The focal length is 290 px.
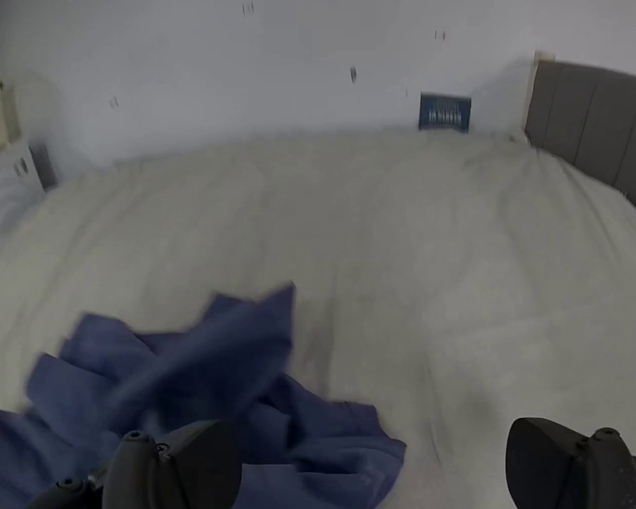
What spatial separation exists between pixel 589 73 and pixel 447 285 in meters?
0.69

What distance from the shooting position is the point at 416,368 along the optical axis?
19.8 cm

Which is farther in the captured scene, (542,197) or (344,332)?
(542,197)

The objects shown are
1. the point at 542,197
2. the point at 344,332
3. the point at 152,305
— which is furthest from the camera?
the point at 542,197

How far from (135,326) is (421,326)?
29.2 centimetres

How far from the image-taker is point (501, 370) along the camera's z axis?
0.18m

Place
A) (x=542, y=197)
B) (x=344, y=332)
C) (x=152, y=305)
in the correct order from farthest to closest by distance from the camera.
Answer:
(x=542, y=197), (x=152, y=305), (x=344, y=332)

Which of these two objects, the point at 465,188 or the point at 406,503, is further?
the point at 465,188

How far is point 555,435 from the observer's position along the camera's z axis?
52 mm

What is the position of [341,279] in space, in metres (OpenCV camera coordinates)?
(0.023, 0.024, 0.287)

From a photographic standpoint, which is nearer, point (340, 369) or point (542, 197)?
point (340, 369)

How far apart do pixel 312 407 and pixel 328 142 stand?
668 mm

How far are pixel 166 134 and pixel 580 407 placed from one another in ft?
4.37

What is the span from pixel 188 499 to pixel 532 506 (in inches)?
3.99

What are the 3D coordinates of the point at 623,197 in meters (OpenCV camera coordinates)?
(0.536, -0.129, 0.312)

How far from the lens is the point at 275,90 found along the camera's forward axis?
89.3cm

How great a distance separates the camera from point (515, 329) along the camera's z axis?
0.671 ft

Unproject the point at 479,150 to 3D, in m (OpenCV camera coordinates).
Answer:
(0.370, -0.261, 0.590)

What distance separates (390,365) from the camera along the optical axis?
205 millimetres

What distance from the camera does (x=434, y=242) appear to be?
31.4 cm

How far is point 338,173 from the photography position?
0.51 m

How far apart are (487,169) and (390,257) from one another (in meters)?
0.34

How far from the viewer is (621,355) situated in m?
0.15
